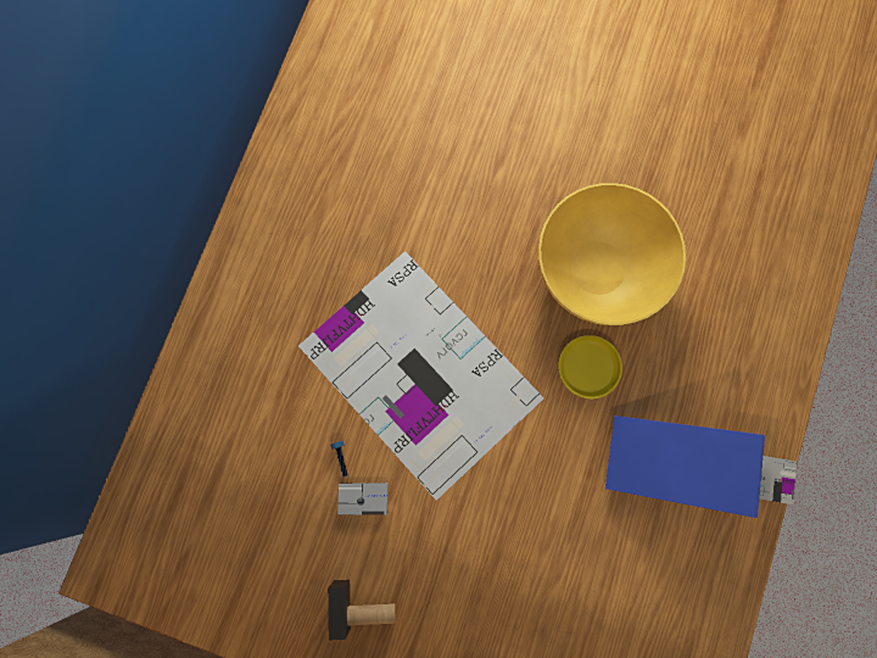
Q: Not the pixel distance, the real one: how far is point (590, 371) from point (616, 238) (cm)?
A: 20
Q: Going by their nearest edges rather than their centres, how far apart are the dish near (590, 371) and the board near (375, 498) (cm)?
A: 28
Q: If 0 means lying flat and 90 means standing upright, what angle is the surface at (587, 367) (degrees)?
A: 0
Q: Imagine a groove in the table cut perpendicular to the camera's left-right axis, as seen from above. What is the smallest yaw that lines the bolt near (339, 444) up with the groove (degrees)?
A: 14
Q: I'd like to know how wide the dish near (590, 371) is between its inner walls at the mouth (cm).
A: 8
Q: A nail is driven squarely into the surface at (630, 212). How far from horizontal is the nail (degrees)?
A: 30
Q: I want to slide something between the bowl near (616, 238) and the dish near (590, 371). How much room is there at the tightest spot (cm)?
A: 3
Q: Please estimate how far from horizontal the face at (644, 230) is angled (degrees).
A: 55
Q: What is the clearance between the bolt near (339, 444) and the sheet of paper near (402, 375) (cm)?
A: 4
